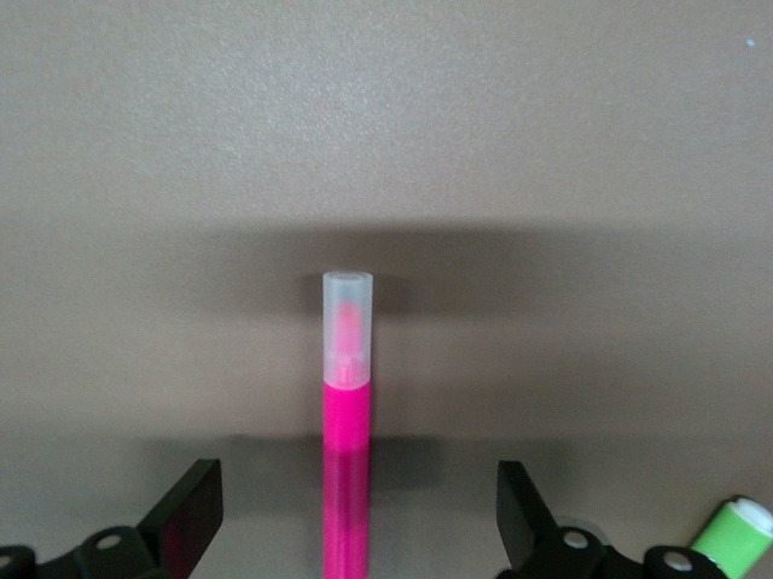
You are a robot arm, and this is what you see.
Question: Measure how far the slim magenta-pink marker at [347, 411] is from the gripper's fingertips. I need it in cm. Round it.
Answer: about 3 cm

